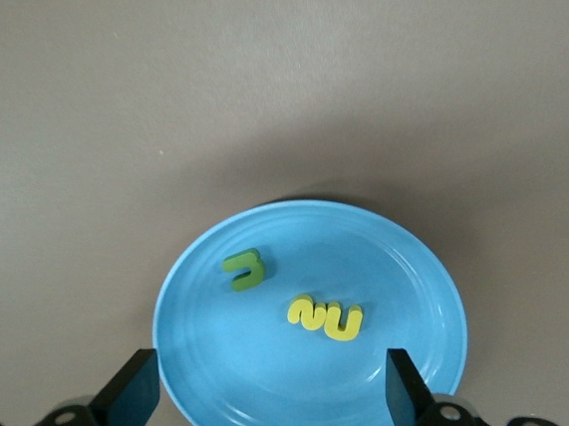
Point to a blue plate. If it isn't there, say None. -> (x=215, y=356)
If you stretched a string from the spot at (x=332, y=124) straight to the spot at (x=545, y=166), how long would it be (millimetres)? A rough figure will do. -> 129 millimeters
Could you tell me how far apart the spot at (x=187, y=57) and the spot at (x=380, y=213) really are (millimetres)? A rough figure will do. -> 146 millimeters
